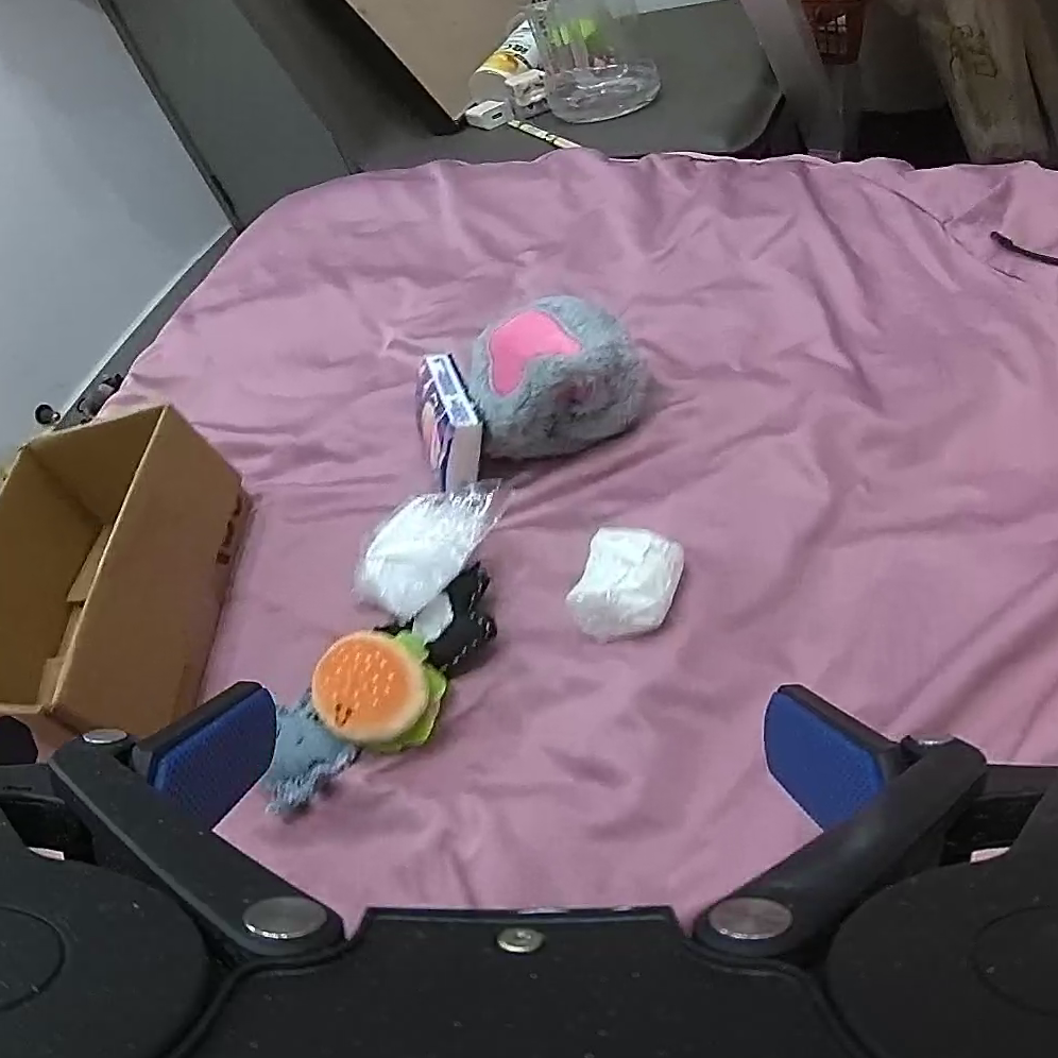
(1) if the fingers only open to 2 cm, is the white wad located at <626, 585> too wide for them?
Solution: yes
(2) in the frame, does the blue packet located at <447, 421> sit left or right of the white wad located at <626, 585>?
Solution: left
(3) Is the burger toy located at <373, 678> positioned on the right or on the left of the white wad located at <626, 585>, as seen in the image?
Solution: left
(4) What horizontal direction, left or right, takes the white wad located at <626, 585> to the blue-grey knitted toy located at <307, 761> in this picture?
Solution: left
